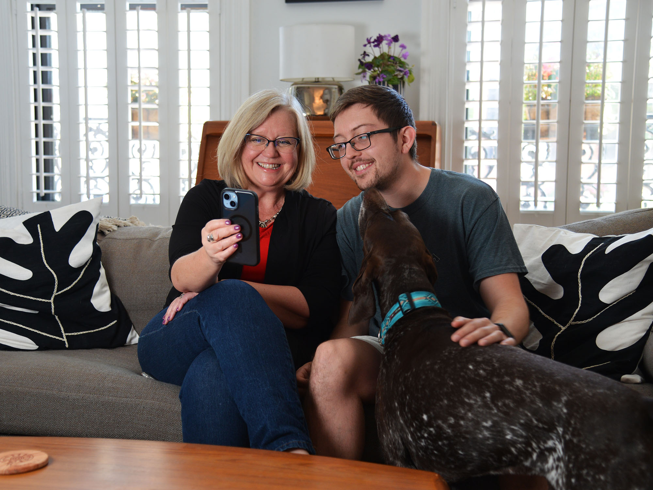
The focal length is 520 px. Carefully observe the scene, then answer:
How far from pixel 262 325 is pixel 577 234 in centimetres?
119

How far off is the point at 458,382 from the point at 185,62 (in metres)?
3.56

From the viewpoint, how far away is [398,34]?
146 inches

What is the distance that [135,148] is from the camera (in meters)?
4.03

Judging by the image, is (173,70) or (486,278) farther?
(173,70)

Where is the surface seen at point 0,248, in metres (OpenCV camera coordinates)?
(-1.15, 0.01, 1.85)

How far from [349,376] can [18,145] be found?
12.9 ft

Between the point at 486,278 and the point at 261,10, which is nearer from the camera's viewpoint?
the point at 486,278

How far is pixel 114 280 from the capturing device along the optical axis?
2051mm

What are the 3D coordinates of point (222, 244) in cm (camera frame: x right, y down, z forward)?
(-26, 0, 132)

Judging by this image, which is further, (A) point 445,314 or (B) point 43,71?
(B) point 43,71

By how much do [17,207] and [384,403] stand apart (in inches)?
158

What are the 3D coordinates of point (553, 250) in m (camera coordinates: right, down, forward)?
(0.76, 0.02, 1.76)

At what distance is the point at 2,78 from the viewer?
159 inches

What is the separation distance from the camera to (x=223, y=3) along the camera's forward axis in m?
3.82

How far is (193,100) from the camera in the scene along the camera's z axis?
3922mm

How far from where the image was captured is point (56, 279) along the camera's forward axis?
1856 millimetres

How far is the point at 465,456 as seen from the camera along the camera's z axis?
100 cm

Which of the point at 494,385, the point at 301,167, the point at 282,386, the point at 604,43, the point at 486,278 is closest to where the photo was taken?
the point at 494,385

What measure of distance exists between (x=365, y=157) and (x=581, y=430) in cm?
103

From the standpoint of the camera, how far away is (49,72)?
13.5 feet

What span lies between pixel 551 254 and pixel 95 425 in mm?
1503

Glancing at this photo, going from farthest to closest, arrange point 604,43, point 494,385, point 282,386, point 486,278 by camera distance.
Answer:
1. point 604,43
2. point 486,278
3. point 282,386
4. point 494,385
